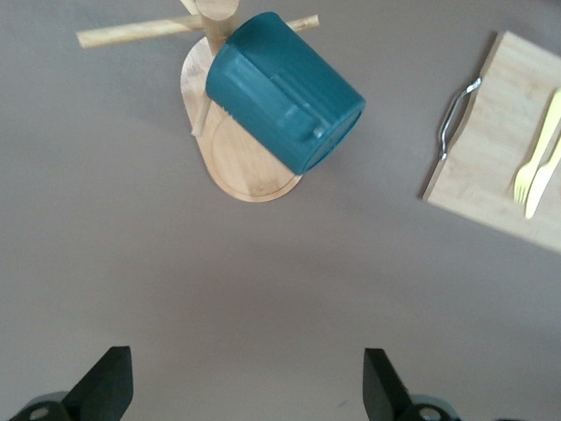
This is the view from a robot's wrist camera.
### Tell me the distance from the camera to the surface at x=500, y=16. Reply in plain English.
That's 52.7 cm.

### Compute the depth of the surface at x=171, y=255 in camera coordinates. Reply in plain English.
54.5 cm, roughly.

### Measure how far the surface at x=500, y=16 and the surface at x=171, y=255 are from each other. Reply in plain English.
They're about 54.3 cm apart.

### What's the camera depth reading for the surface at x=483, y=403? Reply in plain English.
68.2 cm from the camera.

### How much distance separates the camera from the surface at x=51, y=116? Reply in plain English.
Estimated at 48.3 cm.

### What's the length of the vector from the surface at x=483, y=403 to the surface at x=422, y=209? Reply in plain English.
Somewhere around 38.5 cm.

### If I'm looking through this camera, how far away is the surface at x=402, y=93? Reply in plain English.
Looks like 53.5 cm.

